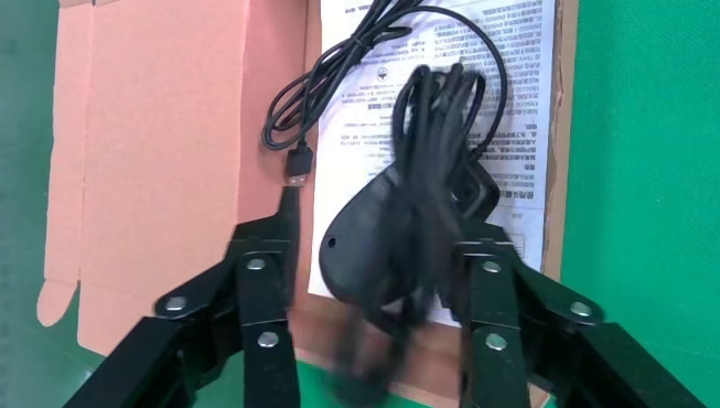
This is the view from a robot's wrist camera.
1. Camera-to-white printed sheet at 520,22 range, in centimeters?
22.7 cm
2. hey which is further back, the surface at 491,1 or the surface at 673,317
the surface at 491,1
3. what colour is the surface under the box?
bright green
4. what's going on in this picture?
a black two-fingered gripper is over an open cardboard box that has a printed sheet, black cables and a dark rounded device in it, all on a green surface.
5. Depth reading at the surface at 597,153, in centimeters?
21.4 cm
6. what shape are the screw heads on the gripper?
they're round.
